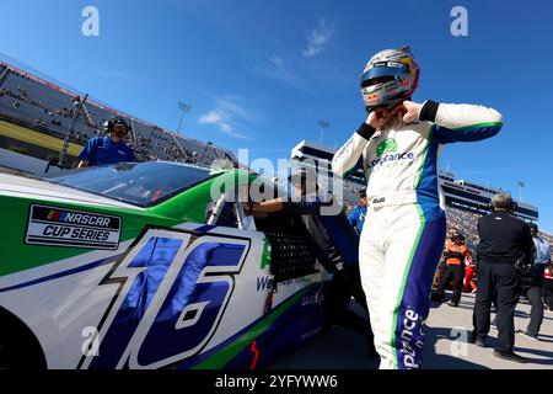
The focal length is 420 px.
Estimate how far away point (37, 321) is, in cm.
145.9
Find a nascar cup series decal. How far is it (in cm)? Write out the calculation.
Pixel: (71, 228)
Edges: (27, 224), (119, 233)
Size in the image = sqrt((119 - 27)^2 + (233 - 224)^2) = 92 px
Actual size: about 34.2 cm
Distance = focal length * actual size / size in the image = 420 * 34.2 / 92 = 156.1 cm
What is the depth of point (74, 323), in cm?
155.1
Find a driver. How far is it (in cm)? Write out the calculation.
Pixel: (403, 197)
Edges: (396, 367), (408, 49)
Size in the image = sqrt((408 - 396)^2 + (367 - 49)^2) = 318 px
Actual size: about 150.8 cm
Distance = focal length * actual size / size in the image = 420 * 150.8 / 318 = 199.2 cm
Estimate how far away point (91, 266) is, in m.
1.591
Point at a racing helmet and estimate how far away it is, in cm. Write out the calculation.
Pixel: (388, 78)
Edges: (365, 108), (411, 53)
Size in the image = sqrt((411 - 365)^2 + (108 - 53)^2) = 72 px
Actual size: about 36.1 cm
Distance = focal length * actual size / size in the image = 420 * 36.1 / 72 = 210.6 cm
